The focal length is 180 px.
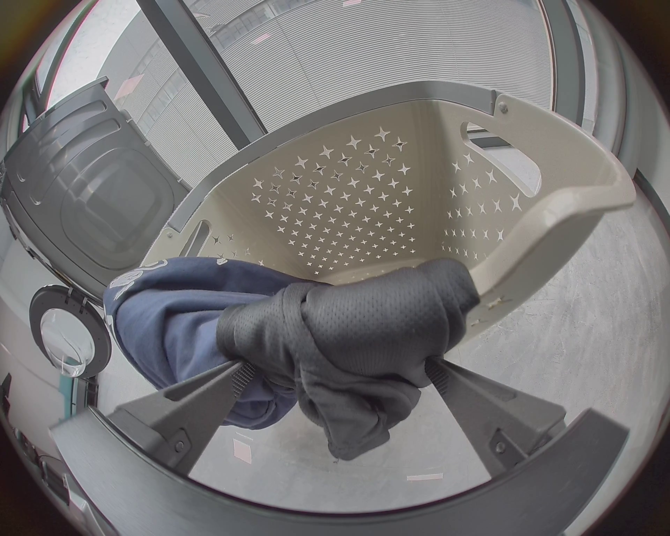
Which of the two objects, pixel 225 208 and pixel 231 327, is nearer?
pixel 231 327

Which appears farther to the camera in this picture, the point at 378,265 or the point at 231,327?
the point at 378,265

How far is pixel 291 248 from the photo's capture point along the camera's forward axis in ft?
1.269

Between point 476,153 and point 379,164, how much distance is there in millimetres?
138

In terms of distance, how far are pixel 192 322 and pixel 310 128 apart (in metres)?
0.255

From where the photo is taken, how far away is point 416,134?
19.5cm

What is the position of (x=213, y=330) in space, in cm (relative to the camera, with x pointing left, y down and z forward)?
(6.6, 3.4, 8.3)

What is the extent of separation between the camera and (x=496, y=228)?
0.141 metres

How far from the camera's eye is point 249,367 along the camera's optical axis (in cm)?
8.3

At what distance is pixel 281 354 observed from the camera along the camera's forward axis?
0.068m

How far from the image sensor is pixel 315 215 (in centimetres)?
32.6

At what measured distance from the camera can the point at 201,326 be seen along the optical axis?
88 mm

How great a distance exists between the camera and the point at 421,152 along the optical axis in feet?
0.695

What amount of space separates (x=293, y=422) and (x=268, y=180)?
47.7cm

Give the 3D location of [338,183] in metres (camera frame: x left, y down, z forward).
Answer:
(-0.006, -0.134, 0.272)

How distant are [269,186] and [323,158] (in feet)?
0.327

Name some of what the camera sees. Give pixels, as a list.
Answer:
- dark mesh garment (362, 328)

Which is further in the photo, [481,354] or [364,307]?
[481,354]
